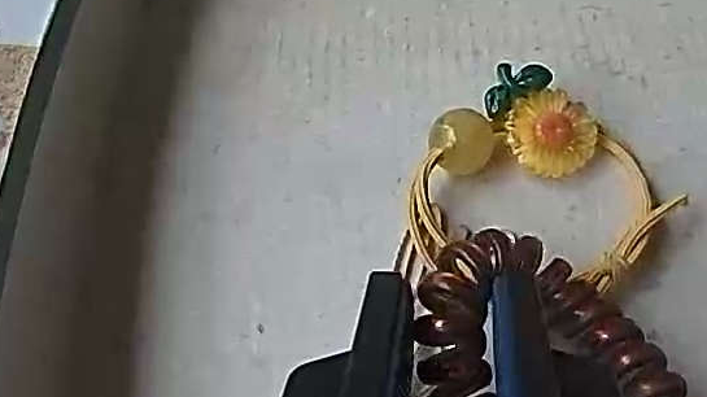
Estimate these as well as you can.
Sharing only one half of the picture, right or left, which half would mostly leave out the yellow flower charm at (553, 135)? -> left
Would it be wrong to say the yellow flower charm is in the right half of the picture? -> no
